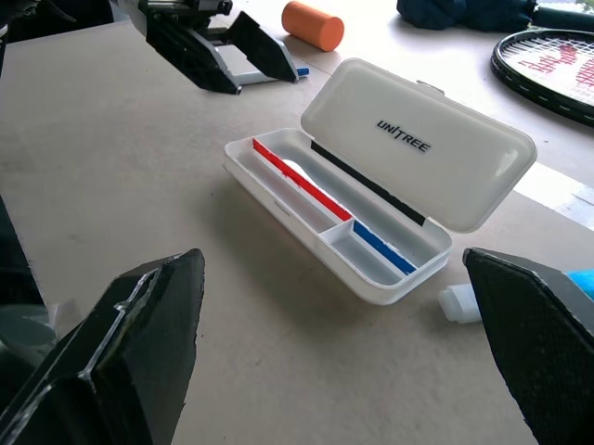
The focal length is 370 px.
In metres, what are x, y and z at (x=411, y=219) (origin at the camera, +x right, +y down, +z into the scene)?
(0.091, -0.003, 0.279)

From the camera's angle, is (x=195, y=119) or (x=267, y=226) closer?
(x=267, y=226)

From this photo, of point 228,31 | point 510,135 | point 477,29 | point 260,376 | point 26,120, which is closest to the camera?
point 260,376

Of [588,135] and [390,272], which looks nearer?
[390,272]

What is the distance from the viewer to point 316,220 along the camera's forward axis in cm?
28.6

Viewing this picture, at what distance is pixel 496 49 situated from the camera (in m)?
0.500

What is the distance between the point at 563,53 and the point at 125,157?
59.9cm

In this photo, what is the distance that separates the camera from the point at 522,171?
0.248 metres

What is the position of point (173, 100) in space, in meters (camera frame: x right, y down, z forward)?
(-0.139, -0.143, 0.421)

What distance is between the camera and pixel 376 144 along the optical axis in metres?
0.299

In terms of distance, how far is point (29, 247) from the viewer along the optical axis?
0.270 metres

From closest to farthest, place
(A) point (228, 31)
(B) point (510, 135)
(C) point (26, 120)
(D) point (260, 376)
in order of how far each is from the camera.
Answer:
(D) point (260, 376), (B) point (510, 135), (A) point (228, 31), (C) point (26, 120)

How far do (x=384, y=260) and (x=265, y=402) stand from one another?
0.399ft

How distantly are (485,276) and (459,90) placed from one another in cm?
44.1

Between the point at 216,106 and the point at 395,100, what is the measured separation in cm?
20.9

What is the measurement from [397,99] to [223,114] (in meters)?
0.194

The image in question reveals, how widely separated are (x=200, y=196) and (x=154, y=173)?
0.181 ft

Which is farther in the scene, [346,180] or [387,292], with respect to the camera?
[346,180]

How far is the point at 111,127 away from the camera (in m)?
0.381

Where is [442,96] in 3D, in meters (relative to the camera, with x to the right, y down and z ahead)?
(0.114, -0.096, 0.275)

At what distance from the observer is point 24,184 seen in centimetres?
31.8

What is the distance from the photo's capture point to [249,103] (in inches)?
16.44

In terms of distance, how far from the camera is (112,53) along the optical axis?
1.671 ft
